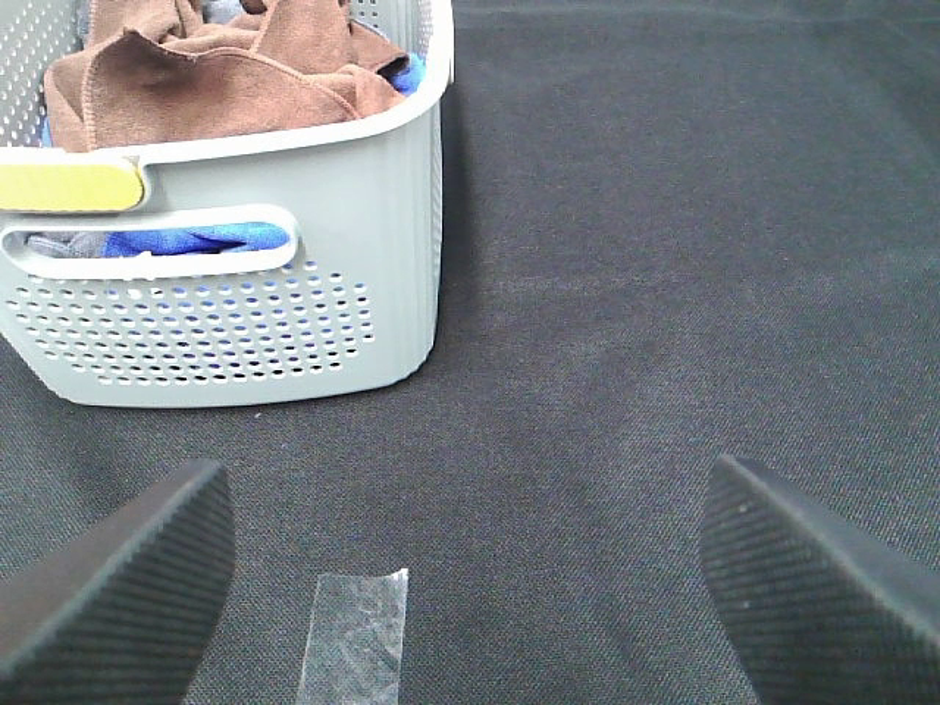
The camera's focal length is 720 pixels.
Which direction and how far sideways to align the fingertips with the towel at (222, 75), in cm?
Left by 14.5 cm
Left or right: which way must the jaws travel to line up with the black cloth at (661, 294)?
Right
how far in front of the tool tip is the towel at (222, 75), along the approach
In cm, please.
37.4 cm
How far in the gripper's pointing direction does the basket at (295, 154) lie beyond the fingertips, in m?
0.185 m
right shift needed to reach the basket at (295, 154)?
Nope
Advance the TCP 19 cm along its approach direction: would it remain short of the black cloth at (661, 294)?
Yep
